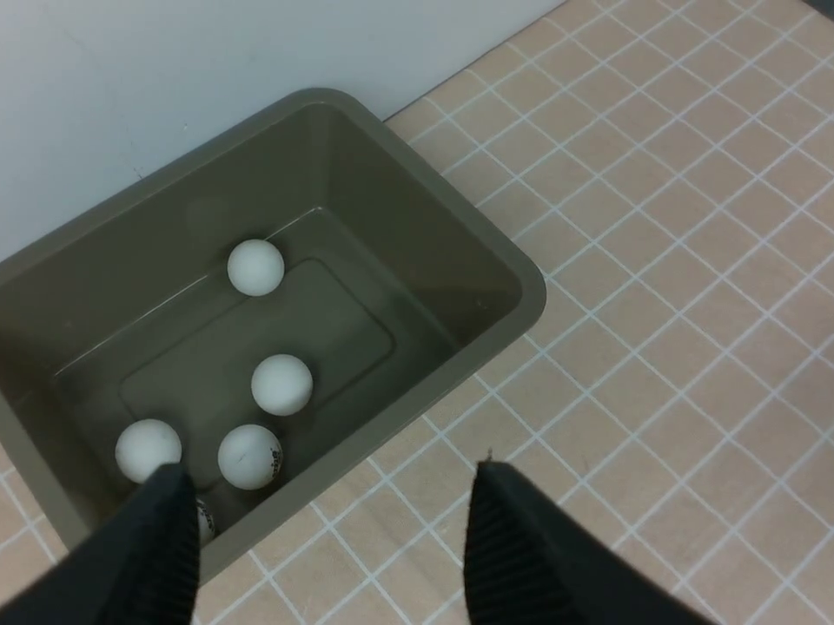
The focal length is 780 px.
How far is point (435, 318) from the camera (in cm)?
55.2
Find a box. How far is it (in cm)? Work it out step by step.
Pixel: (494, 335)
Opposite edges: (25, 481), (428, 165)
Apparent size = √((428 − 25)² + (481 − 165)²) = 512 px
Physical size ≈ 30.6 cm
Depth = focal length × physical size / apparent size = 780 × 30.6 / 512 = 46.6 cm
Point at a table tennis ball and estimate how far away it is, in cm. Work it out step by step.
Pixel: (281, 383)
Opposite edges: (251, 385), (313, 385)
Apparent size = 313 − 251 = 62 px
Physical size ≈ 3.9 cm
Depth = focal length × physical size / apparent size = 780 × 3.9 / 62 = 49.1 cm
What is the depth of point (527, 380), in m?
0.53
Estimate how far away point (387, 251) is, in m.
0.57
